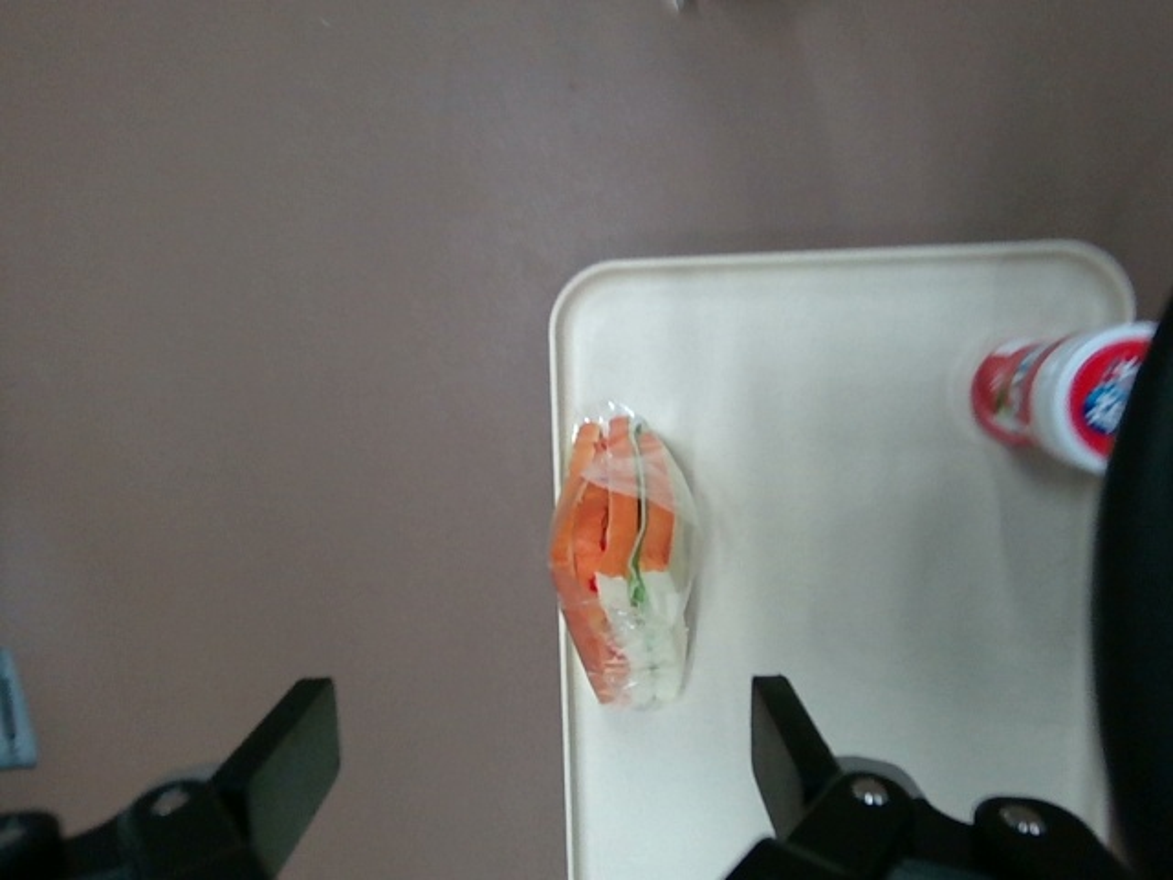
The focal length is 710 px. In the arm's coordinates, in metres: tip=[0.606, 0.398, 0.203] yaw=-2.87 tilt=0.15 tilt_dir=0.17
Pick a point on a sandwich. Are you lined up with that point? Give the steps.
Sandwich: pixel (627, 571)
Going straight down, the gripper lands at: (622, 536)
Gap right in the picture ≈ 0.002 m
Gap up in the picture ≈ -0.014 m
Picture right, in the arm's axes = (cos(yaw), sin(yaw)) = (cos(-2.87), sin(-2.87)) = (-0.963, -0.268)
Picture up, in the arm's axes = (-sin(yaw), cos(yaw)) = (0.268, -0.963)
Move = gap right * picture right + gap up * picture up = 0.002 * (-0.963, -0.268) + (-0.014) * (0.268, -0.963) = (-0.006, 0.013) m
New position = tip + move = (0.606, 0.398) + (-0.006, 0.013) = (0.600, 0.411) m
Length of the move = sqrt((-0.006)^2 + 0.013^2) = 0.014 m
Lined up (within 0.02 m)? 0.014 < 0.02, so yes
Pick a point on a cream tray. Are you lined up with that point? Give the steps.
Cream tray: pixel (864, 477)
Going straight down, the gripper lands at: (622, 536)
Gap right in the picture ≈ 0.110 m
Gap up in the picture ≈ 0.011 m
Picture right, in the arm's axes = (cos(yaw), sin(yaw)) = (cos(-2.87), sin(-2.87)) = (-0.963, -0.268)
Picture up, in the arm's axes = (-sin(yaw), cos(yaw)) = (0.268, -0.963)
Move = gap right * picture right + gap up * picture up = 0.110 * (-0.963, -0.268) + 0.011 * (0.268, -0.963) = (-0.103, -0.040) m
New position = tip + move = (0.606, 0.398) + (-0.103, -0.040) = (0.503, 0.358) m
Length of the move = sqrt((-0.103)^2 + (-0.040)^2) = 0.110 m
Lined up (within 0.02 m)? 0.110 >= 0.02, so no
